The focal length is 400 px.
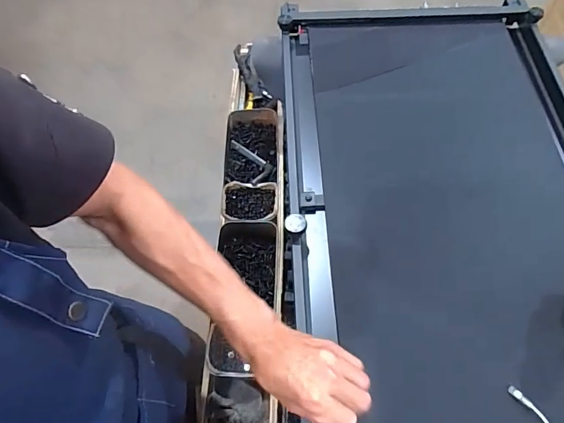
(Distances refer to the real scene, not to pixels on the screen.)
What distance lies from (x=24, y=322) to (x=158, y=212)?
180 mm

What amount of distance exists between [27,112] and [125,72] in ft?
6.753

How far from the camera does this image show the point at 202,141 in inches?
87.89

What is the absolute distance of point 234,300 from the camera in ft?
1.430

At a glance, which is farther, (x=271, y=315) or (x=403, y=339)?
(x=403, y=339)

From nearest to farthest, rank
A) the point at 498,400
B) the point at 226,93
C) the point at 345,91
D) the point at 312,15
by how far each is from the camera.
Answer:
the point at 498,400, the point at 345,91, the point at 312,15, the point at 226,93

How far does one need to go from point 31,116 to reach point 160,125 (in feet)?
6.686

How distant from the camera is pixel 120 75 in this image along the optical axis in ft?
6.978

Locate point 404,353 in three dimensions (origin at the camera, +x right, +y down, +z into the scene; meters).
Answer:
(0.163, 0.188, 0.526)

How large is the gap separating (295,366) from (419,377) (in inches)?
7.87

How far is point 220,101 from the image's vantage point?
2.137 meters

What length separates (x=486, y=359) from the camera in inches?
19.46

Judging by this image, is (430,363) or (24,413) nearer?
(24,413)

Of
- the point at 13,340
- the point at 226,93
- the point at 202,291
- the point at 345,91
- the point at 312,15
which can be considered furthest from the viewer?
the point at 226,93

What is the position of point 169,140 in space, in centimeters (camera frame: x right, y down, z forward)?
(-61.3, -39.0, 224.6)

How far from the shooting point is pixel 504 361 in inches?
19.20

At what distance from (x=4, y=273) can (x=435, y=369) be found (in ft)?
1.571

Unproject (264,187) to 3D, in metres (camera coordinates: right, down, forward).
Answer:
(-0.039, -0.054, 0.927)

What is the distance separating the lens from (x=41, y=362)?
28.1cm

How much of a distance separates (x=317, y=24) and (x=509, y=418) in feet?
2.378

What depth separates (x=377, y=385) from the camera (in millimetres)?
520

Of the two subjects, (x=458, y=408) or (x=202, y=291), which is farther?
(x=458, y=408)

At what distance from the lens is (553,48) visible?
2.573 ft
